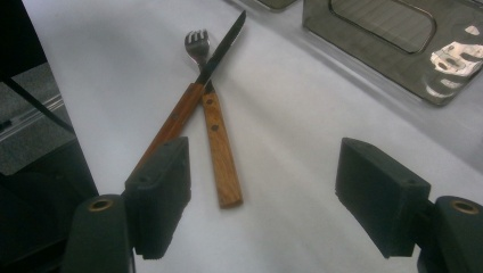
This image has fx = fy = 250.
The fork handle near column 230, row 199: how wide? 1.4 cm
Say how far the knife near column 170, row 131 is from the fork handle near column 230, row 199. 7.3 cm
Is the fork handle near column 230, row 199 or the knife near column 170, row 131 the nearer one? The fork handle
